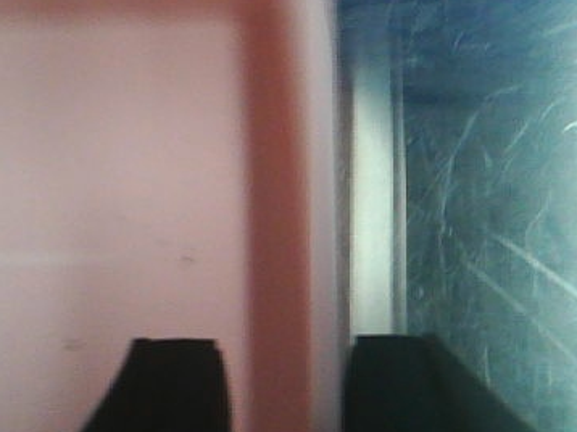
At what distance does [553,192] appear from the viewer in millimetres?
216

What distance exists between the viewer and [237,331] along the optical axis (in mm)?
218

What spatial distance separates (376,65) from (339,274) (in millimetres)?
61

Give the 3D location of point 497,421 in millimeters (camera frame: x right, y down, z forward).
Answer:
(23, 23, 91)

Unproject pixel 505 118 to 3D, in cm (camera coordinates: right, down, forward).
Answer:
(6.0, -2.7, 22.0)

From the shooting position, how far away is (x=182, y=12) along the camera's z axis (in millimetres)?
227

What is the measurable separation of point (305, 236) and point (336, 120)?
0.035m

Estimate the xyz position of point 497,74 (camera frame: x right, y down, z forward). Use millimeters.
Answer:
(58, -39, 222)

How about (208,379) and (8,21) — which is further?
(8,21)

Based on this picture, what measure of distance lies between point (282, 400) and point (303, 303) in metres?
0.026

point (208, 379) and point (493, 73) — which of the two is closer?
point (208, 379)

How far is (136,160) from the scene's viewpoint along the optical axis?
0.759 feet

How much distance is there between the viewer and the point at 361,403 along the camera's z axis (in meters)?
0.093

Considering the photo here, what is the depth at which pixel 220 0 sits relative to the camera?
223mm

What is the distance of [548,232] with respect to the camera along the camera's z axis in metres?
0.215

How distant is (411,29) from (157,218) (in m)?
0.091

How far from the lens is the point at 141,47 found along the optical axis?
233 millimetres

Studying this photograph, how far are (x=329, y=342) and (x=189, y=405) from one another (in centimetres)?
12.9

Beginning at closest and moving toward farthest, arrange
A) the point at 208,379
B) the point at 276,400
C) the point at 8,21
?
the point at 208,379 → the point at 276,400 → the point at 8,21

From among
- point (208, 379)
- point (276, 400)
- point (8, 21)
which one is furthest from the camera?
point (8, 21)

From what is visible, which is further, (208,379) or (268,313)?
(268,313)

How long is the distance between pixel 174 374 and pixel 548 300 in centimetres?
14.3

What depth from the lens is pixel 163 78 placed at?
231 millimetres
